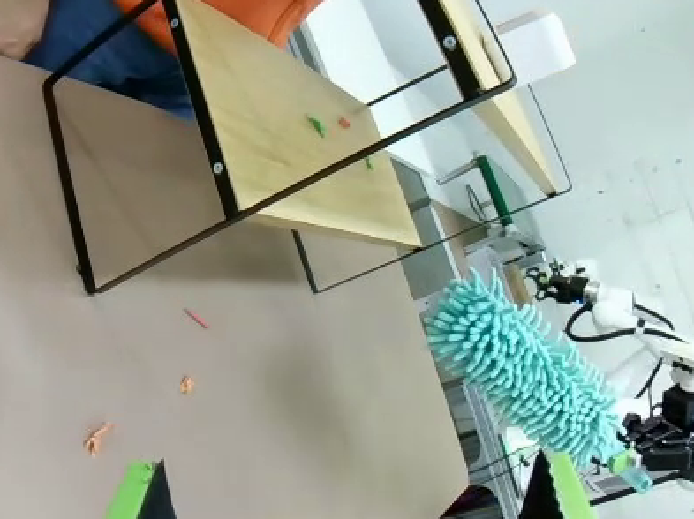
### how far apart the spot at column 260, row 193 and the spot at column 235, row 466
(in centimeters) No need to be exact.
32 centimeters.

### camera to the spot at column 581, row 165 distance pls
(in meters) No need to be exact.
3.09 meters.

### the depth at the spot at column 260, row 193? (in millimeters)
445 millimeters.

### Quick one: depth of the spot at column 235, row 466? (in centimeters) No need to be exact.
62 centimeters.

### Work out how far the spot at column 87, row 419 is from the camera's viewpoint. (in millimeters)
468 millimeters.

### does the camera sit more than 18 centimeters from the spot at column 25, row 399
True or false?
True.

